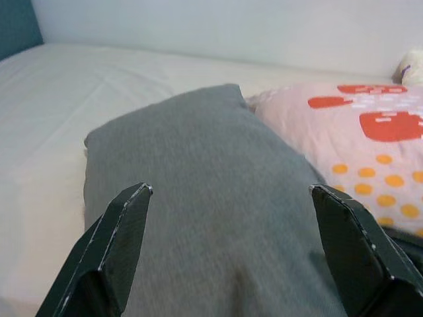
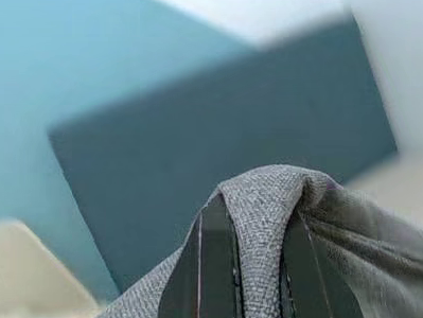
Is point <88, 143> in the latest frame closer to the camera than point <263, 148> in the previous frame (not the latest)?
No.
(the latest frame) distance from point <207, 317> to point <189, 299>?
0.5 centimetres.
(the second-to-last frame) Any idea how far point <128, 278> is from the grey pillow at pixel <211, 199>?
14.5 centimetres.
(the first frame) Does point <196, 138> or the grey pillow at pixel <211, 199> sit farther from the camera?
Point <196, 138>.
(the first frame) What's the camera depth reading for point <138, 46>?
86.7 centimetres.
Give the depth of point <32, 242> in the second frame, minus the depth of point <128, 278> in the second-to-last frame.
88.6 centimetres.
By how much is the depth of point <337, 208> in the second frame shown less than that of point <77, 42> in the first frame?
76.6 centimetres.
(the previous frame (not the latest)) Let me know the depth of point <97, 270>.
6.5 centimetres.
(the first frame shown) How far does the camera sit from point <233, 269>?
18.1 centimetres.
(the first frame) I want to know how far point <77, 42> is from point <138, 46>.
20.6 centimetres.
